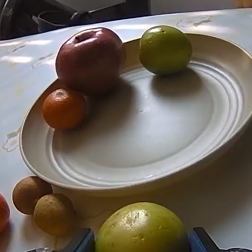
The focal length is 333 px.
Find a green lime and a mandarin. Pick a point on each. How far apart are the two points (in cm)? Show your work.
Green lime: at (165, 48), depth ≈ 27.6 cm
Mandarin: at (64, 108), depth ≈ 26.6 cm
Offset across the image ≈ 9.9 cm
Depth offset = 27.6 − 26.6 = 1.0 cm
Distance = √(offset across the image² + depth offset²) = √(9.9² + 1.0²) = 10.0 cm
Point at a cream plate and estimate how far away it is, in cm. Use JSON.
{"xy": [148, 133], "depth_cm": 25.1}
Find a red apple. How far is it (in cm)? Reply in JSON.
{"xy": [90, 59], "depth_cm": 26.8}
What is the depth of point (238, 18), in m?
0.368
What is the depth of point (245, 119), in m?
0.199
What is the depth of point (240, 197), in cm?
19.3
